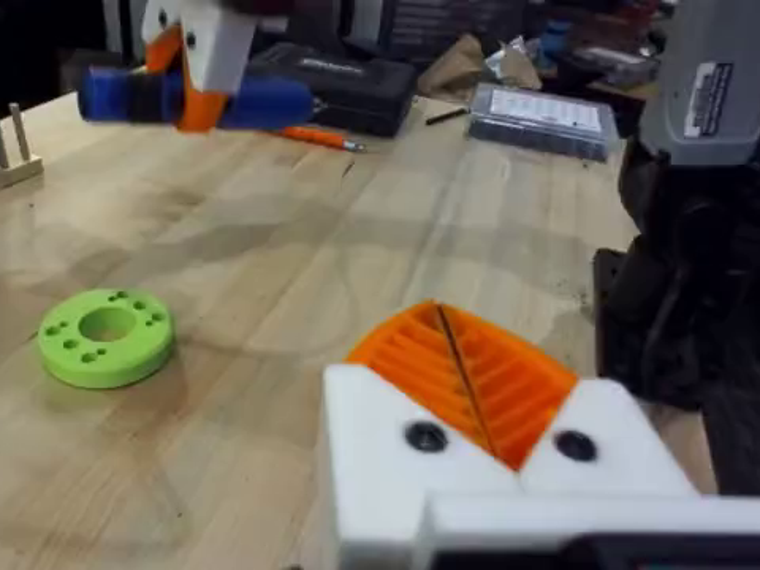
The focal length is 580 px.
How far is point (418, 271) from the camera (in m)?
0.521
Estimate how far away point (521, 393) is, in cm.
13.6
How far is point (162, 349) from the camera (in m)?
0.384
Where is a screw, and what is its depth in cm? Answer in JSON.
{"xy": [425, 436], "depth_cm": 11.7}
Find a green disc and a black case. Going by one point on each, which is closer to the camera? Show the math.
Green disc: at (105, 338), depth ≈ 40.7 cm
Black case: at (364, 89), depth ≈ 75.8 cm
Comparison: 40.7 < 75.8
Closer: green disc
